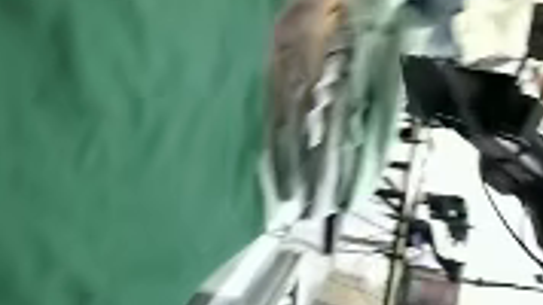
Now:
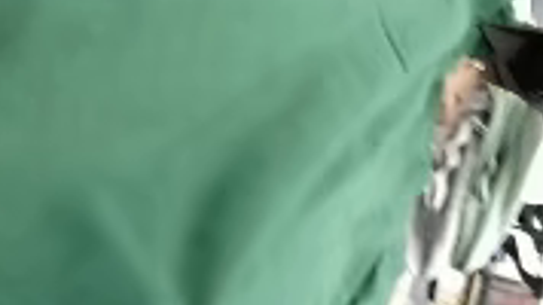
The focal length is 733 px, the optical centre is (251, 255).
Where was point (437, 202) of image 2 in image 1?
[316, 141]
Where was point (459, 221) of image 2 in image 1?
[338, 162]
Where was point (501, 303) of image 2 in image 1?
[423, 291]
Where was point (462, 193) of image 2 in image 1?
[337, 134]
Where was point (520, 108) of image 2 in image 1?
[383, 48]
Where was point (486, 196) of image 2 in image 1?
[360, 136]
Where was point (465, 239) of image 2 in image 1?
[345, 180]
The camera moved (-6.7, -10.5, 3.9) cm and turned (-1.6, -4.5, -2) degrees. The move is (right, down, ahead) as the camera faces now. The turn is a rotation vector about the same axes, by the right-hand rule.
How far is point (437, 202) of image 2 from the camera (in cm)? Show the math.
In image 1: (316, 141)
Lens distortion: small
Corrected for the turn = (316, 141) rotated by (1.6, 4.5, 2) degrees = (379, 122)
Parallax in y = 122 − 202 = -80 px
Pixels from centre = 122 − 255 = -133 px
Depth = (focal length × move down − pixels from centre × move ahead) ÷ parallax = (733 × (-10.5) − (-133) × 3.9) ÷ (-80) = (-7696.5 − (-518.7)) ÷ (-80) = -7177.8 ÷ (-80) = 89.7 cm
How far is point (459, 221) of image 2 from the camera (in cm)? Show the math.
In image 1: (338, 162)
Lens distortion: small
Corrected for the turn = (338, 162) rotated by (1.6, 4.5, 2) degrees = (401, 144)
Parallax in y = 144 − 221 = -77 px
Pixels from centre = 144 − 255 = -111 px
Depth = (focal length × move down − pixels from centre × move ahead) ÷ parallax = (733 × (-10.5) − (-111) × 3.9) ÷ (-77) = (-7696.5 − (-432.9)) ÷ (-77) = -7263.6 ÷ (-77) = 94.3 cm
